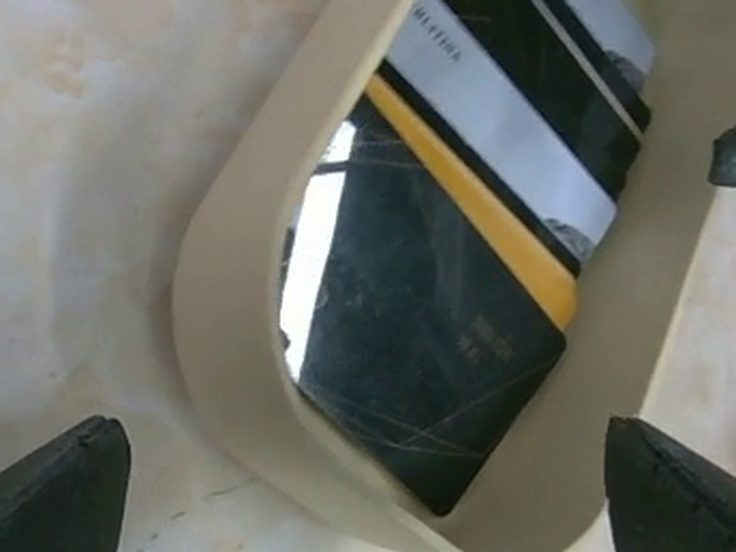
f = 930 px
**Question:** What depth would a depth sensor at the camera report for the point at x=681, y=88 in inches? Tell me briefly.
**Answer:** Somewhere near 10.3 inches.

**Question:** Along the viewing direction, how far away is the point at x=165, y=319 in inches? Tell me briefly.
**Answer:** About 7.1 inches.

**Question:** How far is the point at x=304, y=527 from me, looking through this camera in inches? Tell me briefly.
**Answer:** 7.8 inches from the camera.

